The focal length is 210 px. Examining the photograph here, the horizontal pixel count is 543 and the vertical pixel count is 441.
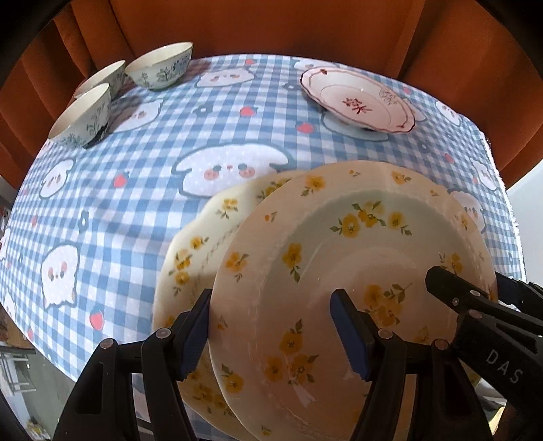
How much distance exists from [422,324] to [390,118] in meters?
0.29

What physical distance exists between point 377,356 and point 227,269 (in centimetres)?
8.3

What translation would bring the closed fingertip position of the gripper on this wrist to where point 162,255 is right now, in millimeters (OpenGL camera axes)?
(-99, 19, -37)

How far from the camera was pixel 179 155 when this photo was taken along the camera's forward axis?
0.21m

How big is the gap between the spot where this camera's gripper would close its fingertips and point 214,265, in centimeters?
5.1

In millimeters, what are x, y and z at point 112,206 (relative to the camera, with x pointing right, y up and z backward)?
(-182, 35, -183)

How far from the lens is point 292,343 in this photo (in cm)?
11.0

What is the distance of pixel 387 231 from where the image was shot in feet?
0.43

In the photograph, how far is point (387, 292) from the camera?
125 mm

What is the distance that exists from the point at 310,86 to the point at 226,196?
213 mm

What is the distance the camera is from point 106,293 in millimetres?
152

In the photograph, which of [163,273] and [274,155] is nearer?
[163,273]

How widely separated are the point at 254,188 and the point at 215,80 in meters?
0.28

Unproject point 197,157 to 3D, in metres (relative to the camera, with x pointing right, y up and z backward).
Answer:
(-0.084, 0.088, -0.209)

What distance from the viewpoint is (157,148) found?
214mm

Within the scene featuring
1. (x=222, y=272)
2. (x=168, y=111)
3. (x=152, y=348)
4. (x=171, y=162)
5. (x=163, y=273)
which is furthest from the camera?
(x=168, y=111)

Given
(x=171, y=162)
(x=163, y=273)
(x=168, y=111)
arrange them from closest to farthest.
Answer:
(x=163, y=273), (x=171, y=162), (x=168, y=111)

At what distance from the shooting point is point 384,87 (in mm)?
253

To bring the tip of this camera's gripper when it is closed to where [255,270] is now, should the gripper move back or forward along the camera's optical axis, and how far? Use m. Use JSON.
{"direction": "back", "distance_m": 0.024}

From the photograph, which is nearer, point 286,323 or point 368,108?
point 286,323

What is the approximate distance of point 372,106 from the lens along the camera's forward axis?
0.851ft

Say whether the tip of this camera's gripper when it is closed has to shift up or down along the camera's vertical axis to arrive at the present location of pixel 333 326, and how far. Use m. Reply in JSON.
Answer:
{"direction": "down", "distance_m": 0.021}

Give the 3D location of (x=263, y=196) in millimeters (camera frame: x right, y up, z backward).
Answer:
(-7, 32, -161)

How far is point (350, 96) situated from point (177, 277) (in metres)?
0.34

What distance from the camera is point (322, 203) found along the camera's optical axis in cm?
11.9

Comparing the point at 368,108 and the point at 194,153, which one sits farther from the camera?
the point at 368,108

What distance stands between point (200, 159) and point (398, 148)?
26.2cm
